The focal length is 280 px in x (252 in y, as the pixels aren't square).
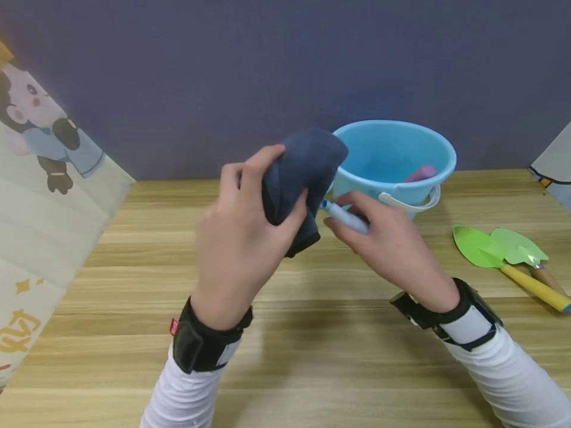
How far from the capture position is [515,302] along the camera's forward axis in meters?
0.443

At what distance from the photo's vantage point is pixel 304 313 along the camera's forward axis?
0.461 m

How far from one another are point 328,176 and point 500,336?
24.2cm

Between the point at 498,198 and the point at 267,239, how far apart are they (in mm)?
623

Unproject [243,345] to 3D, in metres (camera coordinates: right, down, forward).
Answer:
(-0.065, 0.227, 0.435)

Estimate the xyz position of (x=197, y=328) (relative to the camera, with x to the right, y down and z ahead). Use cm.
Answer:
(-7.4, 10.8, 23.8)

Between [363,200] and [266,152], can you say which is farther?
[363,200]

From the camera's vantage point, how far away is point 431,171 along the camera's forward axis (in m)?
0.416

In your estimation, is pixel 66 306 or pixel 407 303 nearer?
pixel 407 303

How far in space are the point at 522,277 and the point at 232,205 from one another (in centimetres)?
51.7

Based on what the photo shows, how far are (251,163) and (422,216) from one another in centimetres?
50.5

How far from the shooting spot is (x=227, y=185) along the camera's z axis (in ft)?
0.785

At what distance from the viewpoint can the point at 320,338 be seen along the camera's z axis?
0.426 m

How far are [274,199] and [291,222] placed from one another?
0.030 meters

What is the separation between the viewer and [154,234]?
61.7 cm

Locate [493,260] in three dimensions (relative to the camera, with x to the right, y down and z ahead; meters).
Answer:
(0.378, 0.093, 0.491)

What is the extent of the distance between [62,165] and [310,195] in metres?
0.515

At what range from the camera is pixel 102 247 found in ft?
1.913

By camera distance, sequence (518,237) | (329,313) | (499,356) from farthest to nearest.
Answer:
(518,237), (329,313), (499,356)

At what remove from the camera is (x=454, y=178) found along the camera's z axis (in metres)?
0.673

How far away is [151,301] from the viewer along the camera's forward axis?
0.496 meters

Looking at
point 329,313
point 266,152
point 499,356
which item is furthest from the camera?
point 329,313
